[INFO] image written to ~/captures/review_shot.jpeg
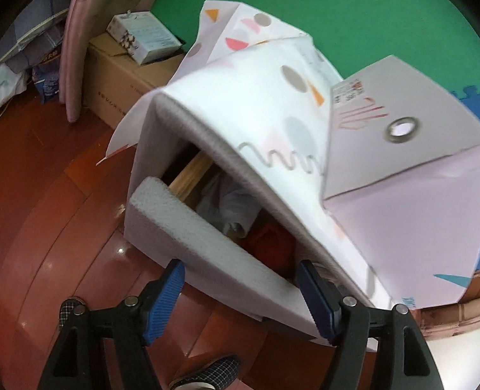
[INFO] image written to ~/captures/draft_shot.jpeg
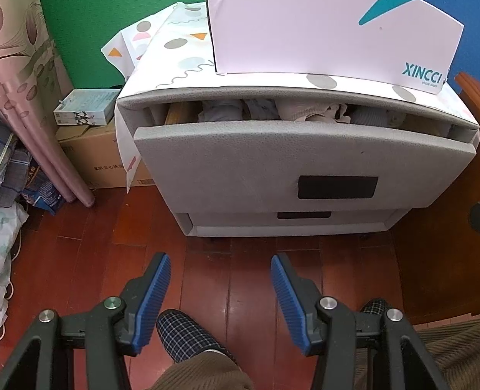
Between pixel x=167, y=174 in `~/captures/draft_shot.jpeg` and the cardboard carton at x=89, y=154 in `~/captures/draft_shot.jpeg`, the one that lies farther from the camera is the cardboard carton at x=89, y=154 in `~/captures/draft_shot.jpeg`.
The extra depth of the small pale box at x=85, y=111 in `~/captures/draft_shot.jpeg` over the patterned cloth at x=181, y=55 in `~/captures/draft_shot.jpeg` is 26 centimetres.
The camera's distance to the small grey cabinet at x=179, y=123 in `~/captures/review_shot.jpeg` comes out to 8 centimetres.
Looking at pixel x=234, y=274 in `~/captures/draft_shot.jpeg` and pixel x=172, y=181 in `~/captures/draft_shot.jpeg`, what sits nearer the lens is pixel x=172, y=181 in `~/captures/draft_shot.jpeg`.
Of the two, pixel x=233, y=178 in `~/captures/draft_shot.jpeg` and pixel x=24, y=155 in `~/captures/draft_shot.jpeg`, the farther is pixel x=24, y=155 in `~/captures/draft_shot.jpeg`.
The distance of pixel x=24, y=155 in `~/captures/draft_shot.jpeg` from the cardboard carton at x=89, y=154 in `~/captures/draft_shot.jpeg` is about 21 centimetres.
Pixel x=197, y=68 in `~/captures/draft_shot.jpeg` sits 22 centimetres from the camera.
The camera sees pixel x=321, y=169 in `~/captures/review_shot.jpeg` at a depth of 12 centimetres.
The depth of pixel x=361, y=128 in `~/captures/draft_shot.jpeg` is 21 centimetres.
